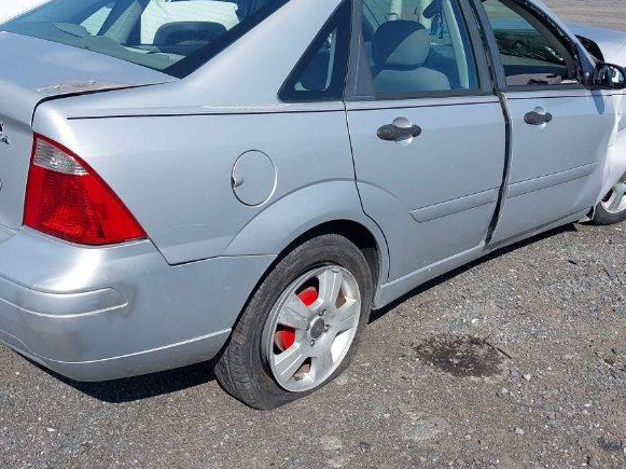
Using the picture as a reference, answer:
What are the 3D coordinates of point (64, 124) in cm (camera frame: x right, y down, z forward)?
(-74, -33, 238)

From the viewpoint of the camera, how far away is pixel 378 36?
3.38 meters

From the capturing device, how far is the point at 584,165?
4.56 meters

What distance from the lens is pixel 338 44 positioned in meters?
3.15

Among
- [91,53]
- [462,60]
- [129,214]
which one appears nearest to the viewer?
[129,214]

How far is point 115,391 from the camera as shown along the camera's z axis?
3333 millimetres

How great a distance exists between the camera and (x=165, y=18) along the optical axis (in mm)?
3433

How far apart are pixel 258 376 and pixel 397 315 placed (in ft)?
4.03

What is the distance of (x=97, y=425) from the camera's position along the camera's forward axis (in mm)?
3104

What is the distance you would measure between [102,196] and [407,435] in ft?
4.96

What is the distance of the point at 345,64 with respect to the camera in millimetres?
3161

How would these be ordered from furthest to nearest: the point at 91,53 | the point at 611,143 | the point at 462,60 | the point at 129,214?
the point at 611,143, the point at 462,60, the point at 91,53, the point at 129,214

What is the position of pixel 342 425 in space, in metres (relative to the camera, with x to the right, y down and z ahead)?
(0.12, 0.75, 3.16)

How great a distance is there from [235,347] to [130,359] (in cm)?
43

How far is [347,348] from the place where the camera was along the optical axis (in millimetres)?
3430

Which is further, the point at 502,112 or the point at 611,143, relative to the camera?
the point at 611,143

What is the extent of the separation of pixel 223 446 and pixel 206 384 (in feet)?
1.48

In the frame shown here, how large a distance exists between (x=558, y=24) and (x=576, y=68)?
267 mm

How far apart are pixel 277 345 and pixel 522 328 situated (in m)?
1.47

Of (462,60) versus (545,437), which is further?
(462,60)

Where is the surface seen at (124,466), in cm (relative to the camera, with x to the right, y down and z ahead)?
(-67, 83, 288)

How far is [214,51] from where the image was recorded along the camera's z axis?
2.84 m

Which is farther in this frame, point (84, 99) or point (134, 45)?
point (134, 45)
